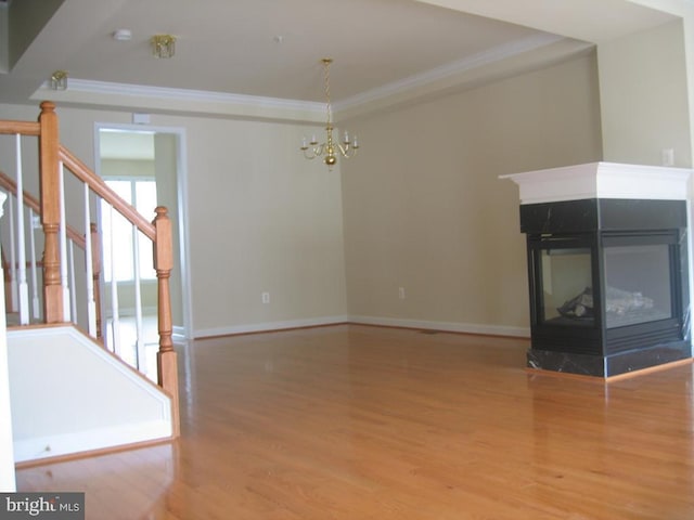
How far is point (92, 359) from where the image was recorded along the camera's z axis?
10.9 feet

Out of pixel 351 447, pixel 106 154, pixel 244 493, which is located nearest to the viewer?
pixel 244 493

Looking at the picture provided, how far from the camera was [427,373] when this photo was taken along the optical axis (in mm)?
5008

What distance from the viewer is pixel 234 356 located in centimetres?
622

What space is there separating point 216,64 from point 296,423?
3747 millimetres

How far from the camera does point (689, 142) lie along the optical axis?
4898 mm

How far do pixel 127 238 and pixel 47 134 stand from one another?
8.78 m

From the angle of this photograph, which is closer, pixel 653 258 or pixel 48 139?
pixel 48 139

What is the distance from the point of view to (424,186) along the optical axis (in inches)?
294

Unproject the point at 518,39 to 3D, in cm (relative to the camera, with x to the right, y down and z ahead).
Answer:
(140, -180, 589)

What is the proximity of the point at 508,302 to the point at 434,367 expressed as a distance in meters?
1.70

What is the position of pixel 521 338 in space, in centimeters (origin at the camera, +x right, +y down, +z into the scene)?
(156, 71, 648)

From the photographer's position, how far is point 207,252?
780 centimetres

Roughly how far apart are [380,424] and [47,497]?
1630 millimetres

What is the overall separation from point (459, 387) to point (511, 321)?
231cm

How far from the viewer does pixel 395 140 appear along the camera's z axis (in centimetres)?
779

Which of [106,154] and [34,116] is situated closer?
[34,116]

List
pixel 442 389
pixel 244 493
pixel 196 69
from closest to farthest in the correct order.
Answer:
pixel 244 493
pixel 442 389
pixel 196 69

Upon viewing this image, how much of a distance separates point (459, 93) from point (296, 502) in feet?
17.3

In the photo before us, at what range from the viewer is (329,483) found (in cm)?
272

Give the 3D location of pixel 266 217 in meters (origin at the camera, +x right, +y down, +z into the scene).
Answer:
(-0.92, -0.49, 8.19)

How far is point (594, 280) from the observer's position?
4.50 m

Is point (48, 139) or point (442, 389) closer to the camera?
point (48, 139)
